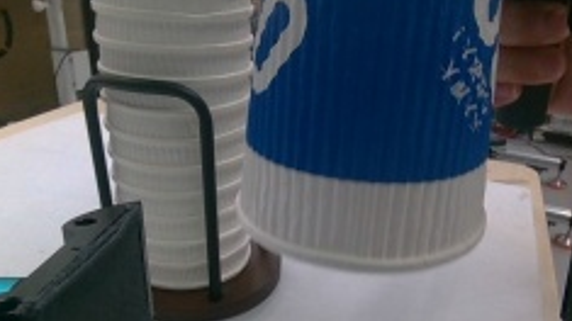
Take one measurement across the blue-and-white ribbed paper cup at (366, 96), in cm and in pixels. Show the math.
Actual size ≈ 5.8 cm
Edges: (253, 87), (493, 107)
Size in the image = sqrt((493 - 253)^2 + (107 - 87)^2) = 241 px
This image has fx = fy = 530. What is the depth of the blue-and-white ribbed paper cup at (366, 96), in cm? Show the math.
Depth = focal length * actual size / size in the image = 530 * 5.8 / 241 = 12.8 cm
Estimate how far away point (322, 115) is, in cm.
11.9
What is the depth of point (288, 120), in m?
0.124
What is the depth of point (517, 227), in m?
0.419
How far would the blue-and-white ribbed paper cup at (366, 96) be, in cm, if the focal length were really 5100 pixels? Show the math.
Depth = focal length * actual size / size in the image = 5100 * 5.8 / 241 = 122.7 cm
